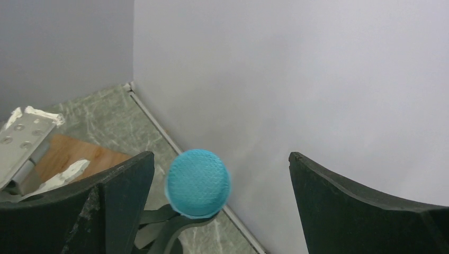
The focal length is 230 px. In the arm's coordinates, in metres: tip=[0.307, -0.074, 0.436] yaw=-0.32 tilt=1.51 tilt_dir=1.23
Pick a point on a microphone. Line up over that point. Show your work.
Microphone: at (198, 182)
Where the gripper would land: (216, 160)
Gap right in the image: about -0.010 m
Gap up in the image: about -0.015 m
Image right, in the arm's axes = (cos(yaw), sin(yaw)) = (cos(-0.32), sin(-0.32)) = (0.949, -0.315)
Image up, in the arm's axes = (-sin(yaw), cos(yaw)) = (0.315, 0.949)
Move = gap right * image right + gap up * image up = -0.010 * (0.949, -0.315) + (-0.015) * (0.315, 0.949) = (-0.014, -0.011) m
New position = tip + move = (0.307, -0.074) + (-0.014, -0.011) = (0.293, -0.085) m
Distance to move = sqrt((-0.014)^2 + (-0.011)^2) = 0.018 m
Lined up before the move (within 0.02 m)? 0.018 < 0.02, so yes
